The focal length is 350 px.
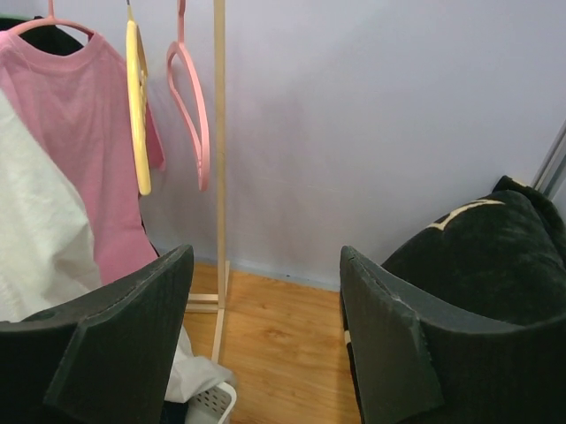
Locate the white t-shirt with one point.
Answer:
(35, 225)

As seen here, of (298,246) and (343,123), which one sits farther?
(298,246)

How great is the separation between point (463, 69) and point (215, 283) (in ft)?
2.07

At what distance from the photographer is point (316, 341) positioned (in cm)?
66.7

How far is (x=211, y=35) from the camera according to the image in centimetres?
60.4

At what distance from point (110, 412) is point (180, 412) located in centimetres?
48.8

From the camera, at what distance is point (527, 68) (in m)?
0.53

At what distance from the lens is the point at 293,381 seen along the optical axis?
594 mm

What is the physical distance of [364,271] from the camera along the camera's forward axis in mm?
111

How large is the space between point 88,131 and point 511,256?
58.9cm

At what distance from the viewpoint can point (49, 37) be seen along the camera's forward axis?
1.490 ft

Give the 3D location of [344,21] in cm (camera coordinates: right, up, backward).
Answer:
(10.3, 30.3, -55.0)

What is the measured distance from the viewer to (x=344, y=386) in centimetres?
59.4

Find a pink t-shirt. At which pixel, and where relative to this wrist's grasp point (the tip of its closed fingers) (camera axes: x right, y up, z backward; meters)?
[84, 124], offset (-0.266, 0.139, -0.325)

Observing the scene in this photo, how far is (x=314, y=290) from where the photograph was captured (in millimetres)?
784

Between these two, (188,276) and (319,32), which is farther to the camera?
(319,32)

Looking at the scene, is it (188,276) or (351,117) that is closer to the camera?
(188,276)

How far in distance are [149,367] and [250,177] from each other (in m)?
0.64

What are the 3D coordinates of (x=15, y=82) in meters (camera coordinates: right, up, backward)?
(-0.272, 0.131, -0.350)
